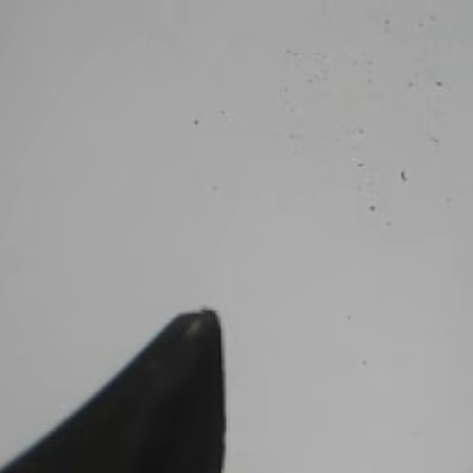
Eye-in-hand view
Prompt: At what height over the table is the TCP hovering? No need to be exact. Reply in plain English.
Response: The tips are 0.21 meters up.

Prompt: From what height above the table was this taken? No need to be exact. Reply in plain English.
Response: The camera is at 0.33 meters.

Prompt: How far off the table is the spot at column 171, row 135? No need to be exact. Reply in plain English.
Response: Its height is 0.00 meters.

